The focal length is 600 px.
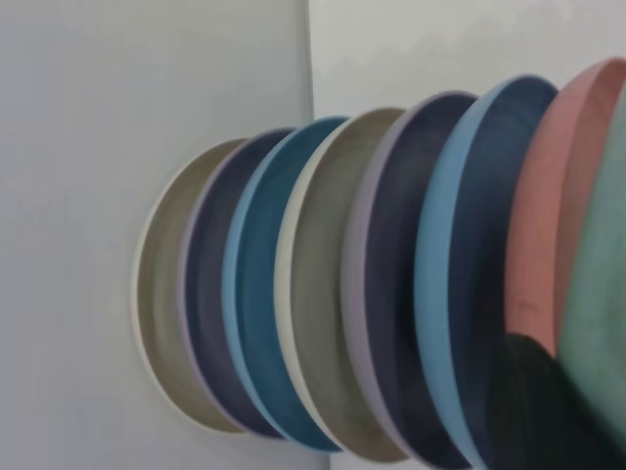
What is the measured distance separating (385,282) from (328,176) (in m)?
0.07

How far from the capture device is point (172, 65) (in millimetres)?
402

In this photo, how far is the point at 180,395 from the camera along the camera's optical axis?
0.35 m

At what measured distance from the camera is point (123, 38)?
370mm

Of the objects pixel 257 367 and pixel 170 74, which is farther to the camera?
pixel 170 74

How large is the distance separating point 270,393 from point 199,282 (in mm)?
69

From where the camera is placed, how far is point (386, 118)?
30.9 centimetres

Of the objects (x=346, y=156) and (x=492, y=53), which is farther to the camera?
(x=492, y=53)

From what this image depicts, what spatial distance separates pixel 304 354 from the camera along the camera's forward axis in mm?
259

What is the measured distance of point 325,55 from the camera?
1.647 ft

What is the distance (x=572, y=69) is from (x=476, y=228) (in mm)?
226

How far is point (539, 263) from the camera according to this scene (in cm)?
18.2

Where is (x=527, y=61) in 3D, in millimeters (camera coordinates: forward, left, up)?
(408, -140, 122)

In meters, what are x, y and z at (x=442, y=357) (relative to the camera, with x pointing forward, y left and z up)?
(0.207, -0.042, -0.040)

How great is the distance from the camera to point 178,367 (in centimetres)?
34.6

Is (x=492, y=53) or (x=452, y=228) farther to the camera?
(x=492, y=53)
